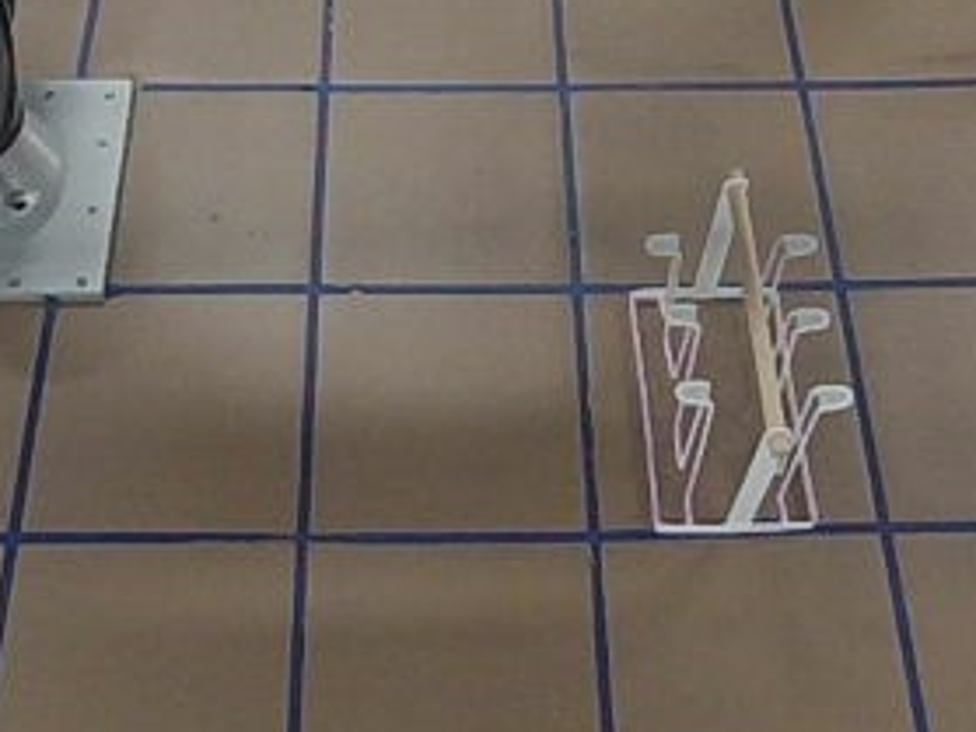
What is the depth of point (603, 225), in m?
1.213
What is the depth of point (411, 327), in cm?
116.3
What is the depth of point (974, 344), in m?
1.148
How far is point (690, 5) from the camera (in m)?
1.355
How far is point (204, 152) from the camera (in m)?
1.262
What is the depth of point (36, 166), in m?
1.175
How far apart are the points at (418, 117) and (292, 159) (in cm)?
13.3
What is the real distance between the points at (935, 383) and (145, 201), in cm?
74.6
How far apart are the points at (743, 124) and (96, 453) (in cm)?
69.4
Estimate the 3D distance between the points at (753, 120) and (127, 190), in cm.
61.6
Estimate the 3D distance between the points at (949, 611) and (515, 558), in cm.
34.9
